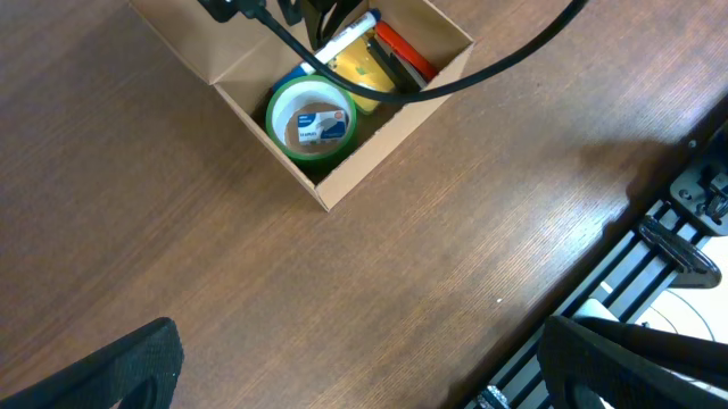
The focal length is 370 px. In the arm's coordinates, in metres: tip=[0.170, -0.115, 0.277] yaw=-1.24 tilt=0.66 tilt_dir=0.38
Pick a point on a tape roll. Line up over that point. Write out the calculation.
Tape roll: pixel (309, 90)
Where the gripper would land: (373, 293)
Error right in the image ≈ -0.067 m
Error up in the image ≈ 0.207 m
Image right, in the arm's axes = (cos(yaw), sin(yaw)) = (cos(-1.24), sin(-1.24)) = (0.325, -0.946)
Image up, in the arm's axes = (-sin(yaw), cos(yaw)) = (0.946, 0.325)
Move = error right * image right + error up * image up = -0.067 * (0.325, -0.946) + 0.207 * (0.946, 0.325) = (0.174, 0.131) m
Goal = tip + move = (0.170, -0.115) + (0.174, 0.131) = (0.344, 0.016) m
Distance to move = sqrt(0.174^2 + 0.131^2) = 0.218 m
Already lined up (within 0.02 m)? 0.218 >= 0.02, so no
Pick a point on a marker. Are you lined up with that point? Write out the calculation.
Marker: pixel (367, 22)
Where the gripper would land: (373, 293)
Error right in the image ≈ -0.007 m
Error up in the image ≈ 0.279 m
Image right, in the arm's axes = (cos(yaw), sin(yaw)) = (cos(-1.24), sin(-1.24)) = (0.325, -0.946)
Image up, in the arm's axes = (-sin(yaw), cos(yaw)) = (0.946, 0.325)
Move = error right * image right + error up * image up = -0.007 * (0.325, -0.946) + 0.279 * (0.946, 0.325) = (0.262, 0.097) m
Goal = tip + move = (0.170, -0.115) + (0.262, 0.097) = (0.432, -0.018) m
Distance to move = sqrt(0.262^2 + 0.097^2) = 0.279 m
Lined up (within 0.02 m)? 0.279 >= 0.02, so no
